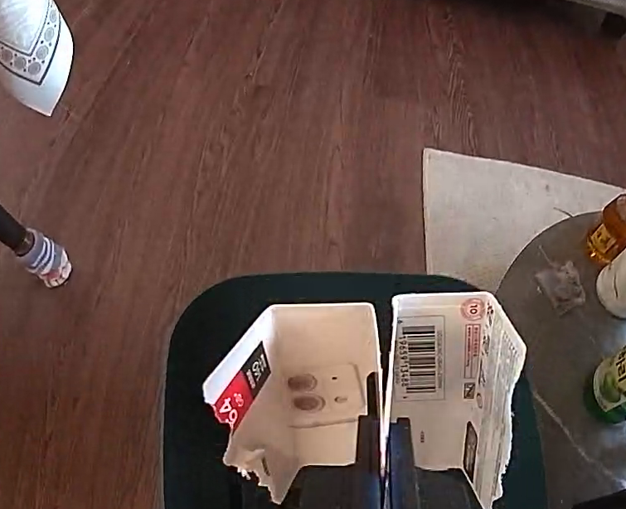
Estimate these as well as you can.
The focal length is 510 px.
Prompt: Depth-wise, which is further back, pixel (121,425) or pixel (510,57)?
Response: pixel (510,57)

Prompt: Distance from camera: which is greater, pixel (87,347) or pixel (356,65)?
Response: pixel (356,65)

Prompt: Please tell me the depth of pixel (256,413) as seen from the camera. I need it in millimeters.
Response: 129

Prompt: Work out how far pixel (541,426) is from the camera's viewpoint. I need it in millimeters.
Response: 420

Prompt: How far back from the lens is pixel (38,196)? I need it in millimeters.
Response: 706

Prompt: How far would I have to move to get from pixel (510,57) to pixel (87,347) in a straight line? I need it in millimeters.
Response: 936

